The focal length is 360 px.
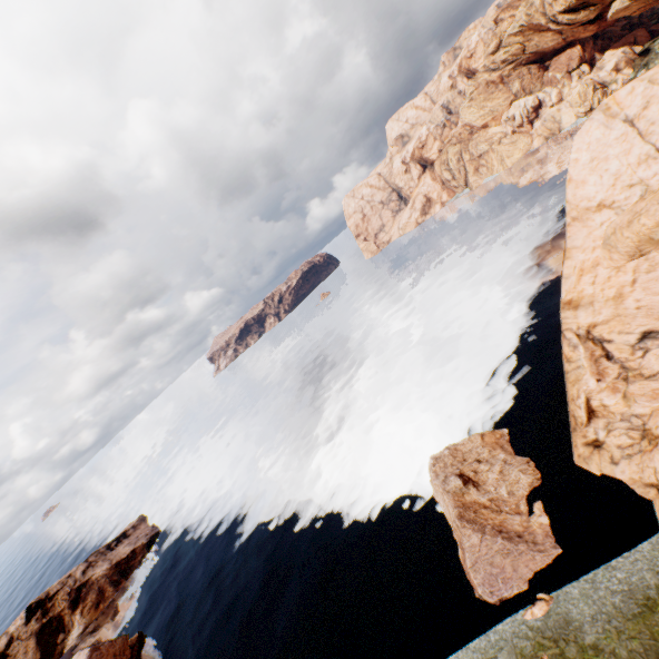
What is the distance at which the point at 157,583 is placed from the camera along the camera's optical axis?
59368 mm

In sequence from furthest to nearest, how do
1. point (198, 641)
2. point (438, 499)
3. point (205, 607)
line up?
point (205, 607), point (198, 641), point (438, 499)

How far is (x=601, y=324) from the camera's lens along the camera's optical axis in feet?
87.0

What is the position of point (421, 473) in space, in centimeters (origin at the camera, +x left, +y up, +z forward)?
(-958, -1493, 3687)

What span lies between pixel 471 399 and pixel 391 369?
20658mm

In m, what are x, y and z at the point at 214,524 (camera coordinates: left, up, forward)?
(19.44, -33.11, 61.48)

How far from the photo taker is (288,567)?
4025cm

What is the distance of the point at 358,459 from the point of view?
46.6 metres

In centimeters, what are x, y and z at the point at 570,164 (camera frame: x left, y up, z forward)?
(-1770, 1213, 2544)

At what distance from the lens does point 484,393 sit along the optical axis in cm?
3938

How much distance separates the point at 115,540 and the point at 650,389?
329 ft

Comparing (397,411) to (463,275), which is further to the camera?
(463,275)

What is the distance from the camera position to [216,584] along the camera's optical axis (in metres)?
47.5

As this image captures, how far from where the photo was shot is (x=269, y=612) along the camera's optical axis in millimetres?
37014

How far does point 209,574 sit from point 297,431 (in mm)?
24924

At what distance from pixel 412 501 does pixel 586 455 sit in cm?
1601

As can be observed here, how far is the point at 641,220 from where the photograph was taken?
69.9 ft

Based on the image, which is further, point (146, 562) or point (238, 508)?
point (146, 562)

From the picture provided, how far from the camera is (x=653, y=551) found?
64.1 feet

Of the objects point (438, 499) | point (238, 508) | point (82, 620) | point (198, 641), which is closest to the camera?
point (438, 499)

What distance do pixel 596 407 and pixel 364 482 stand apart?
1019 inches

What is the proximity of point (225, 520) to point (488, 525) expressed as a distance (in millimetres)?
47485

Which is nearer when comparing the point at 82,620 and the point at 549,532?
the point at 549,532
